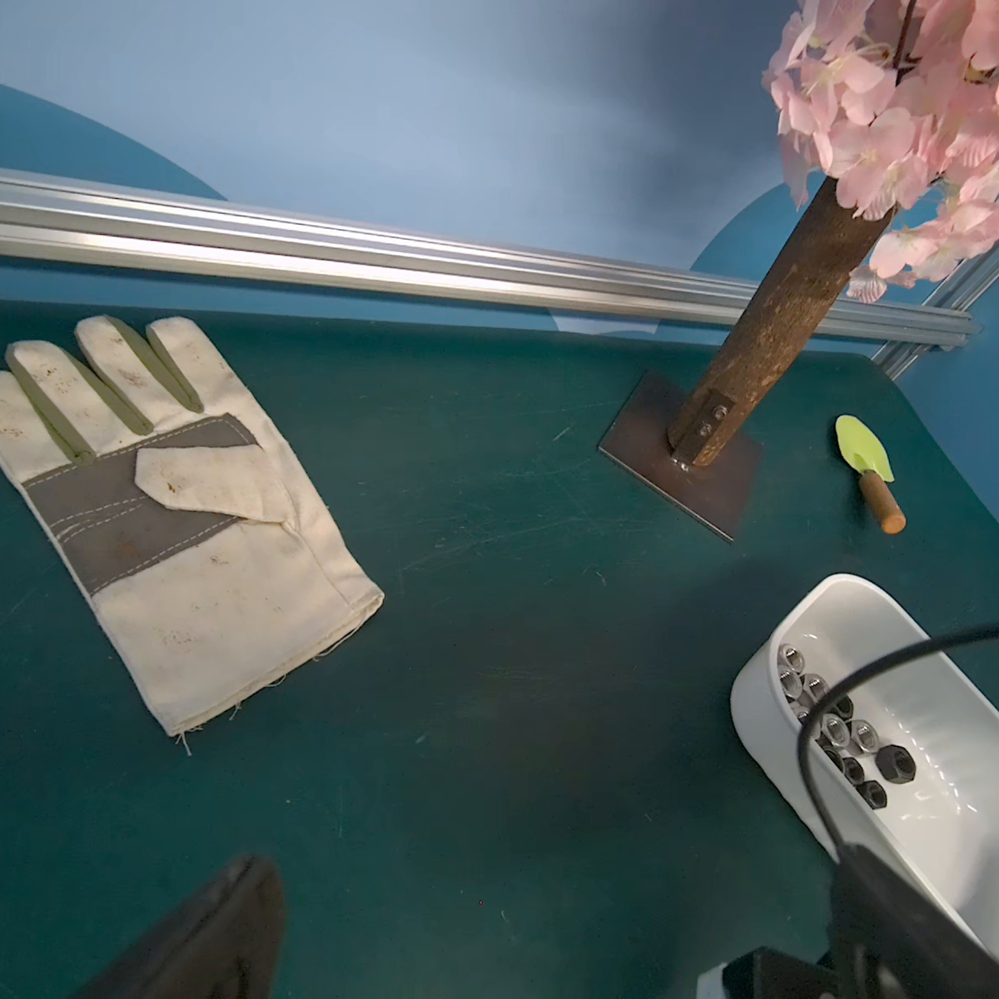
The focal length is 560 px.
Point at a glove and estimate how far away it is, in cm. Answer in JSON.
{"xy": [139, 449], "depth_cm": 32.8}
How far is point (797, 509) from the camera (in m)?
0.52
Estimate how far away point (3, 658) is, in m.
0.26
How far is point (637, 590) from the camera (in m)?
0.41
